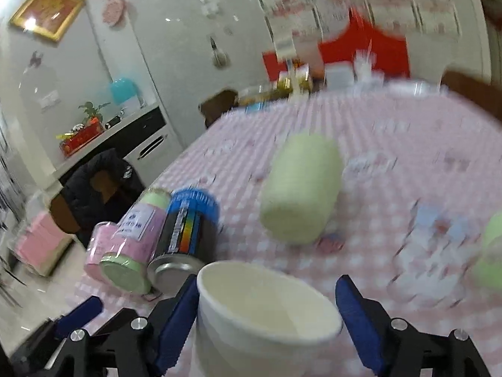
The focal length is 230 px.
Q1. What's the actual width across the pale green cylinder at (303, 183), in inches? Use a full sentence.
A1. The breadth of the pale green cylinder at (303, 183) is about 2.8 inches.

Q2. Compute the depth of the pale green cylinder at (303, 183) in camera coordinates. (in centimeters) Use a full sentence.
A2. The range from the camera to the pale green cylinder at (303, 183) is 20.1 centimeters.

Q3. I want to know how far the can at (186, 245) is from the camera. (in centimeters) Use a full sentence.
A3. The camera sees the can at (186, 245) at a depth of 18.8 centimeters.

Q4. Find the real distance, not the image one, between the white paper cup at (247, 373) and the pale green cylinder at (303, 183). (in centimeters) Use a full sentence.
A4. A straight line from the white paper cup at (247, 373) to the pale green cylinder at (303, 183) would be 15.9 centimeters long.

